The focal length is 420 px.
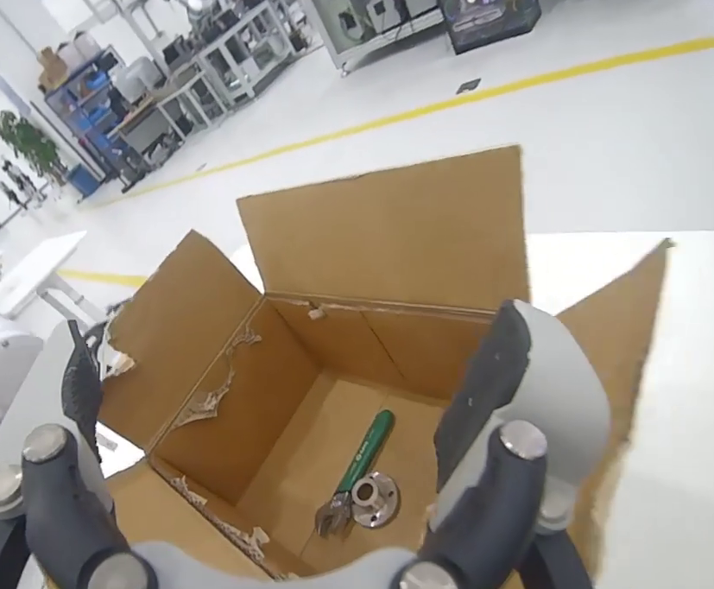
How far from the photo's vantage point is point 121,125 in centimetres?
458.2

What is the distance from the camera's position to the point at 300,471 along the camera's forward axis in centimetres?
50.0

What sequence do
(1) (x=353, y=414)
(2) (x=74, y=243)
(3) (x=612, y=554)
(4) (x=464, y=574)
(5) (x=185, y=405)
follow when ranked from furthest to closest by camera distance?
(2) (x=74, y=243) > (1) (x=353, y=414) > (5) (x=185, y=405) > (3) (x=612, y=554) > (4) (x=464, y=574)

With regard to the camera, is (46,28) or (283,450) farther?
(46,28)

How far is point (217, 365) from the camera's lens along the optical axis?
46.1 cm

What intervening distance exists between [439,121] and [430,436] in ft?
7.049

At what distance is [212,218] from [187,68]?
2717 mm

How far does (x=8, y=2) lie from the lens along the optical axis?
398.0 centimetres

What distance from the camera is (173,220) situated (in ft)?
10.874

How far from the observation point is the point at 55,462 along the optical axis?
68 millimetres

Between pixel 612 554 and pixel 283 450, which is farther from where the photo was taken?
pixel 283 450

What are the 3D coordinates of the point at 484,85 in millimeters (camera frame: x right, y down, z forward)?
(675, -1120, 2320)

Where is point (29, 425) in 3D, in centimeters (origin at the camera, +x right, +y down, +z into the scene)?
(-6.9, 2.8, 7.7)

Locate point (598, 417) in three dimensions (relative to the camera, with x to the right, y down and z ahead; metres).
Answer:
(0.046, 0.023, 0.084)

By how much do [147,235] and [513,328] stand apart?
3.829m

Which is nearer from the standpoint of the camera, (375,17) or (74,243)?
(74,243)

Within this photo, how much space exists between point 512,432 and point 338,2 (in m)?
3.962

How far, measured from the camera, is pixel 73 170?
17.079ft

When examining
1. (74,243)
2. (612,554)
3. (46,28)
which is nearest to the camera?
(612,554)

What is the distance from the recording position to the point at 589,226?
1.385m

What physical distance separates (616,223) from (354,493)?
1.274 metres

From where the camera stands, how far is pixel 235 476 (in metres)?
0.481

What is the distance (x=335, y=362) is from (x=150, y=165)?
542.1 cm
